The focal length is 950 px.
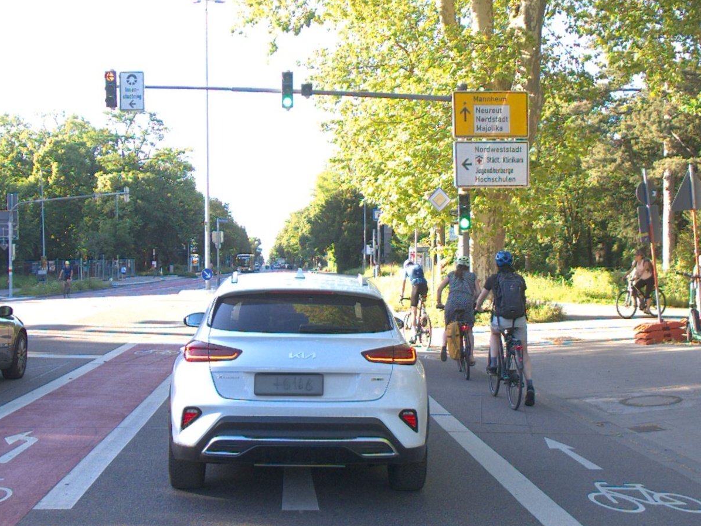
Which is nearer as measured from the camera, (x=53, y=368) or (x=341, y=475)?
(x=341, y=475)

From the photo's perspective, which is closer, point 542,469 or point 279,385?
point 279,385

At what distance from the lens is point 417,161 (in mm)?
24107

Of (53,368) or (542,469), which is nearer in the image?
(542,469)

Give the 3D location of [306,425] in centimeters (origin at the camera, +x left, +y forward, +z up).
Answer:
(28, 600, -98)

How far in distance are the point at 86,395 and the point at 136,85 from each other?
41.6 ft

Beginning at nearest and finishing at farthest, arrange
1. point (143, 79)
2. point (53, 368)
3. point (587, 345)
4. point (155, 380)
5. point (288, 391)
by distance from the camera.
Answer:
point (288, 391), point (155, 380), point (53, 368), point (587, 345), point (143, 79)

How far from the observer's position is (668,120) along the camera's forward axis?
75.4 metres

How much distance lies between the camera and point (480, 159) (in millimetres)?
22380

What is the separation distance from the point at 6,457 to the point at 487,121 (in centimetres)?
1677

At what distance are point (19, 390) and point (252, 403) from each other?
22.0 ft

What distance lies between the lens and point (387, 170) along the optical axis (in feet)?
81.1

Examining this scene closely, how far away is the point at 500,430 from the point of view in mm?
9414

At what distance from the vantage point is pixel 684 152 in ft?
251

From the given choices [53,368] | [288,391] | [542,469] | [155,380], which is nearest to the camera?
[288,391]

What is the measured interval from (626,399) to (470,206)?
1518 cm

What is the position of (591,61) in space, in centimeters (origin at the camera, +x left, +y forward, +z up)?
(-642, 2555, 512)

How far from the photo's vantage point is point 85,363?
1484 centimetres

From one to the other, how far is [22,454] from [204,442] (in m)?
2.43

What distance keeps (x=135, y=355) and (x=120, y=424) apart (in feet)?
23.6

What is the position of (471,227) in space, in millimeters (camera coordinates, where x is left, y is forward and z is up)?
(-3188, 25121, 879)

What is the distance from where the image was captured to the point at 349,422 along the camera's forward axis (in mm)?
5957

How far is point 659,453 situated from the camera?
27.5 ft
